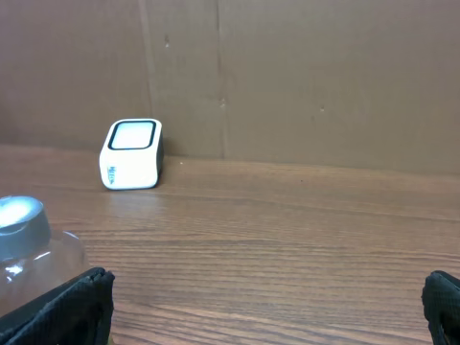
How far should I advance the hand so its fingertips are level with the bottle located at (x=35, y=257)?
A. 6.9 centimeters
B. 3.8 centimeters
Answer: A
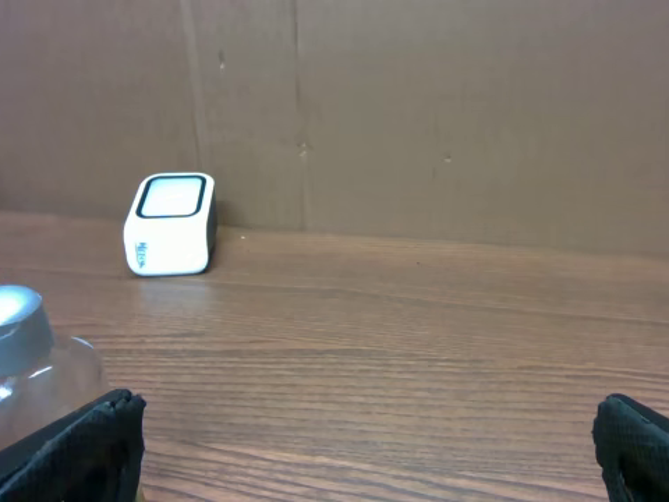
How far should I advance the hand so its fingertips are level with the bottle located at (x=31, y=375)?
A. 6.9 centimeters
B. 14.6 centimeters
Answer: A
